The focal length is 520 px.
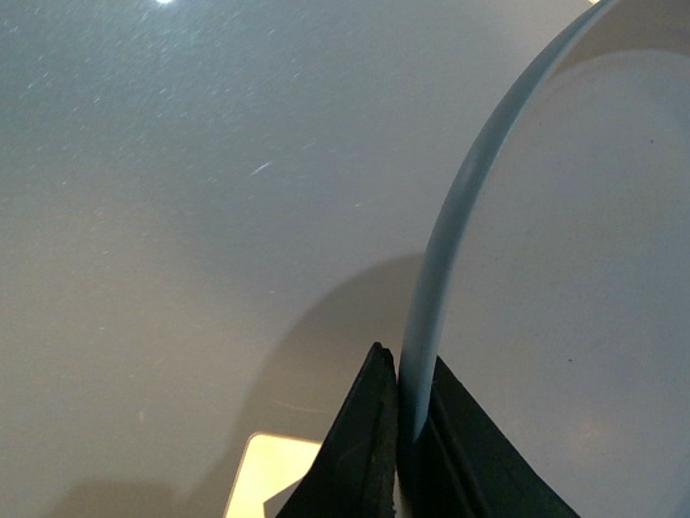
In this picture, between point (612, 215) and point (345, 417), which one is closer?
point (345, 417)

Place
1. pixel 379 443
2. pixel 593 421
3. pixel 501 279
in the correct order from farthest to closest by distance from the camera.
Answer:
pixel 593 421, pixel 501 279, pixel 379 443

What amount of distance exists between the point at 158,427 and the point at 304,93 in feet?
0.503

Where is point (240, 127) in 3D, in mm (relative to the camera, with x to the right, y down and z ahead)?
(-44, -56, 218)

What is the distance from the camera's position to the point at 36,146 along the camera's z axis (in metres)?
0.192

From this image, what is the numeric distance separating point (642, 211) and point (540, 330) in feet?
0.163

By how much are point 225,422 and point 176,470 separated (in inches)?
1.03

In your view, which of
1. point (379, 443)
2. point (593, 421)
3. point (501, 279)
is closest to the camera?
point (379, 443)

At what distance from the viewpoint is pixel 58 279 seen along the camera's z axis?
0.640ft

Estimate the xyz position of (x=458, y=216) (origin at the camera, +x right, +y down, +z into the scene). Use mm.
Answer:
(19, -7, 84)

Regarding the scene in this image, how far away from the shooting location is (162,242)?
0.208 m

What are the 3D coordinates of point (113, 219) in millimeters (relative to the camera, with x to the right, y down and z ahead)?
(-90, -15, 201)

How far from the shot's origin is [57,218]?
195 millimetres

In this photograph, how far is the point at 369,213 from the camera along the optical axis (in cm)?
23.5

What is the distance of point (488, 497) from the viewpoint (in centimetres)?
6.5

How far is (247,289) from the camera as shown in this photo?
0.708 feet

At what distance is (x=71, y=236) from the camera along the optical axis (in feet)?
0.645

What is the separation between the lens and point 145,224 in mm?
205

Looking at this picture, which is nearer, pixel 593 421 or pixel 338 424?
pixel 338 424

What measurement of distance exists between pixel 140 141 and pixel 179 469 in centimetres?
13.2

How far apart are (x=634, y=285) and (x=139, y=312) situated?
0.574 ft

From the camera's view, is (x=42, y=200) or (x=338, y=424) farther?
(x=42, y=200)
